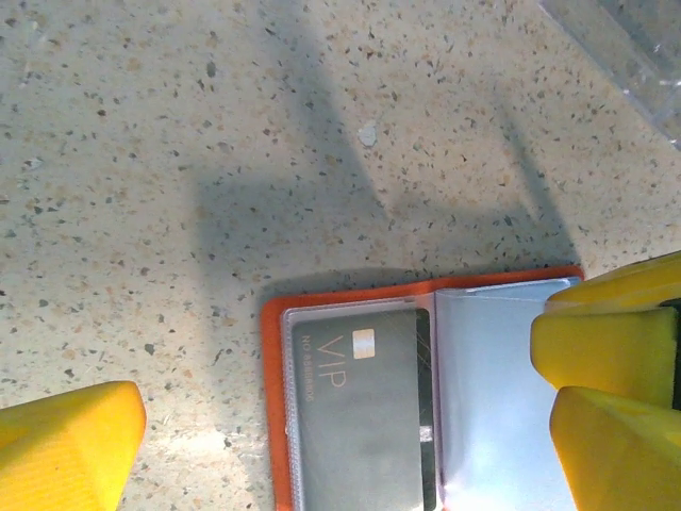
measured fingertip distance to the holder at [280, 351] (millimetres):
72
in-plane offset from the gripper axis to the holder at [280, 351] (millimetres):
left by 26 and down by 34
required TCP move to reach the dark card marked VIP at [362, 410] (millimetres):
right by 7, down by 60 and forward by 54
